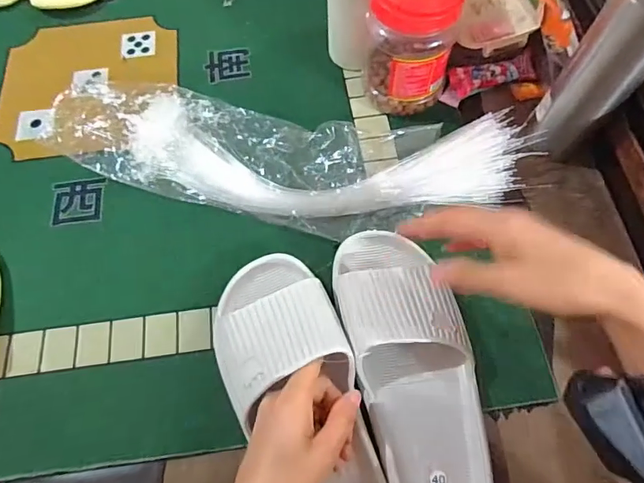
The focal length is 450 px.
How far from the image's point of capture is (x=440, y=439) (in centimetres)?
36.1

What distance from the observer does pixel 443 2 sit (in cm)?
41.4

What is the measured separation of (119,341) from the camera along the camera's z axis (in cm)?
41.7

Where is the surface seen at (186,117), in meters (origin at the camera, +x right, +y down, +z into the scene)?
(-0.147, -0.135, 0.488)

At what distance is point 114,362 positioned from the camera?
0.407 meters

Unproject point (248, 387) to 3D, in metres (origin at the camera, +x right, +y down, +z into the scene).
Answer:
(-0.056, 0.112, 0.343)

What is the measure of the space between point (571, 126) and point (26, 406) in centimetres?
56.8

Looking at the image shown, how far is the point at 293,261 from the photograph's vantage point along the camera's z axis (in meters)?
0.420

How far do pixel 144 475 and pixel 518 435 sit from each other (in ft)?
1.022

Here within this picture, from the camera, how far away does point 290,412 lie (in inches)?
12.51

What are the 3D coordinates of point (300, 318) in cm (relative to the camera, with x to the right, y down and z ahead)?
(-1.8, 6.3, 36.5)

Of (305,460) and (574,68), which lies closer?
(305,460)

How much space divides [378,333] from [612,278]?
0.164 m

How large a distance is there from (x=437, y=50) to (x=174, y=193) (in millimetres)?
306

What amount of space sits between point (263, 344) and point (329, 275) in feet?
0.332

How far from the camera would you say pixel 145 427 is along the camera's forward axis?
384 millimetres

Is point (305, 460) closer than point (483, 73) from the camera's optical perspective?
Yes

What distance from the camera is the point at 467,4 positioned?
0.495 meters

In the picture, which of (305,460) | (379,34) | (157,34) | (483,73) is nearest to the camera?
(305,460)

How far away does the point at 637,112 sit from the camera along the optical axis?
41.9 centimetres

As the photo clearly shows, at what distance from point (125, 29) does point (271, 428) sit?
0.546 m

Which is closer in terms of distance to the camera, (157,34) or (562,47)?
(562,47)

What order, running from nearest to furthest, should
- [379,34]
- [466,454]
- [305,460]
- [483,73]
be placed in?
[305,460] → [466,454] → [379,34] → [483,73]
